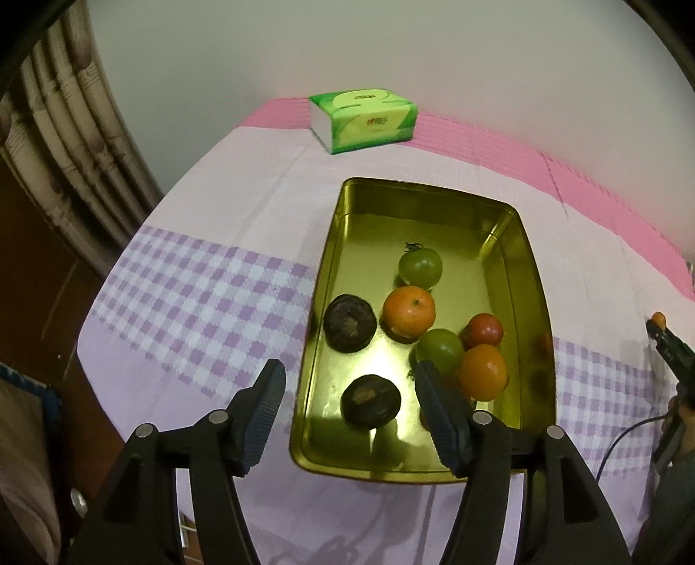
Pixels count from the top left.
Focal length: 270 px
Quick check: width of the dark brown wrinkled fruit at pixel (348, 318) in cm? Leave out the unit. 3.8
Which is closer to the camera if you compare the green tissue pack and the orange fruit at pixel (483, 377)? orange fruit
